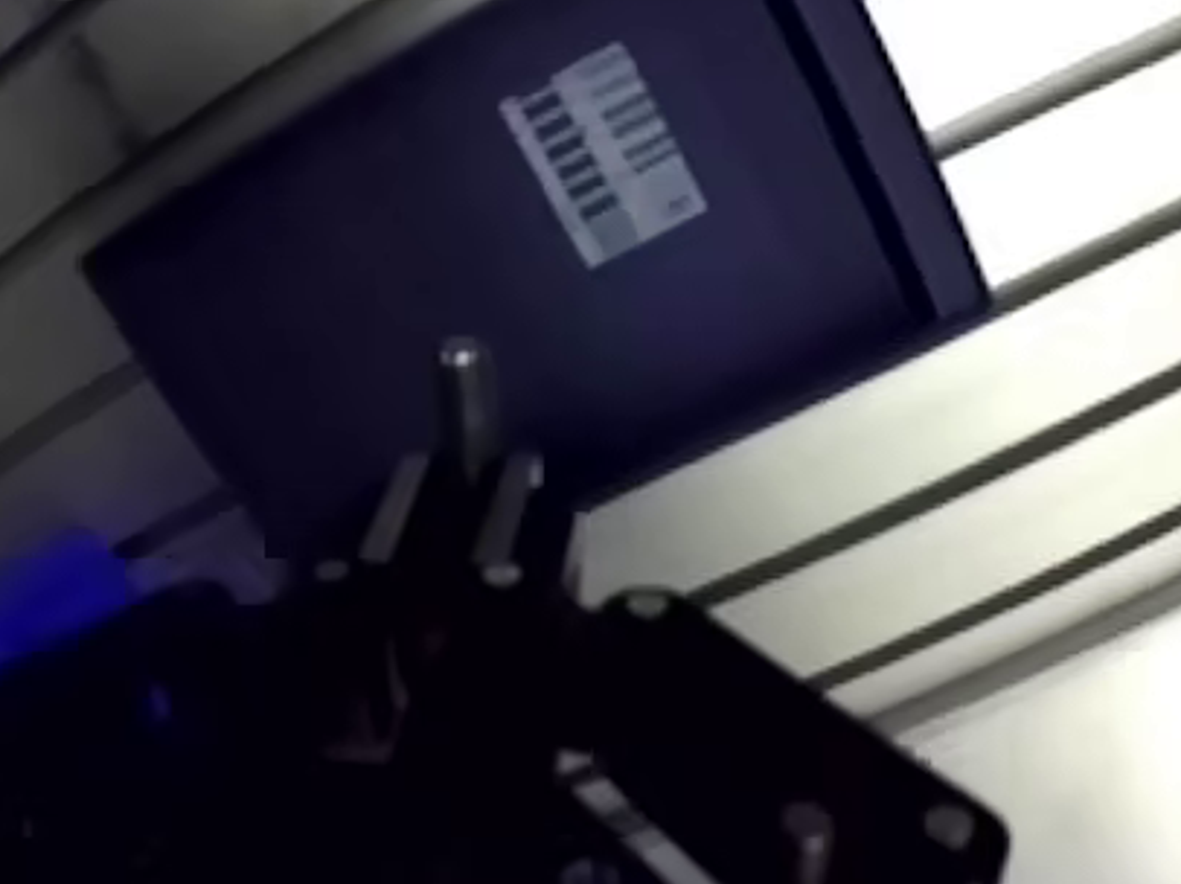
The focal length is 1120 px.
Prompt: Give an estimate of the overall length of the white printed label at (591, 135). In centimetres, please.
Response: 5.1 centimetres.

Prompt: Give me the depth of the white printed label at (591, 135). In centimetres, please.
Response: 28.2 centimetres.

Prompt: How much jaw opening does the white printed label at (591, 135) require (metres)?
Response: 0.036 metres.

